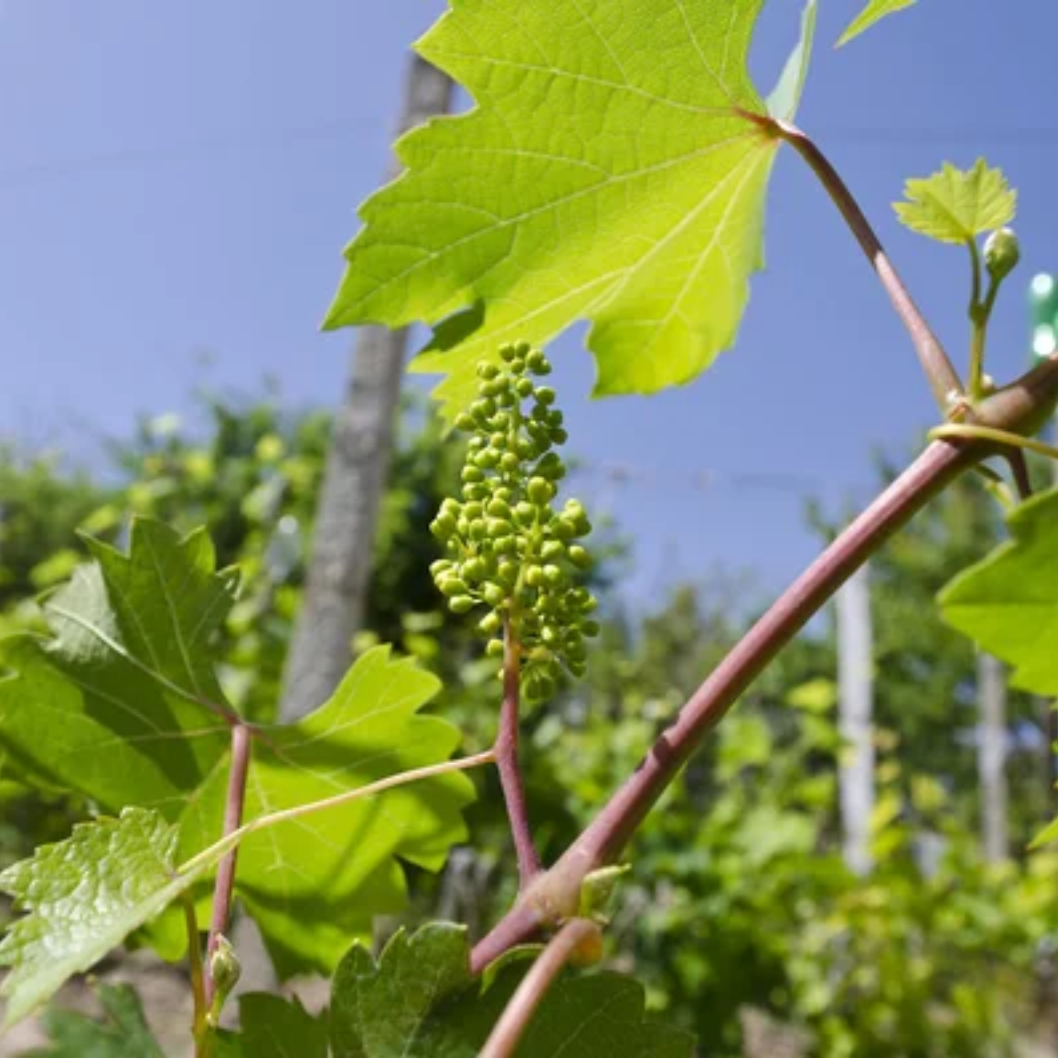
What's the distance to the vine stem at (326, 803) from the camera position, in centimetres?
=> 30.1 cm
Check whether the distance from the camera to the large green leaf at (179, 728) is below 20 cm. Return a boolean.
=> false
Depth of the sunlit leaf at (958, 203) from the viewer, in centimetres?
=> 32.0 cm
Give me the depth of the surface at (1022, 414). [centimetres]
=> 27.9 cm
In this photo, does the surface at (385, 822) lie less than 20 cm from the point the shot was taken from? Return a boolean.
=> false
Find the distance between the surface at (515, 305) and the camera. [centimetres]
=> 38.7 cm
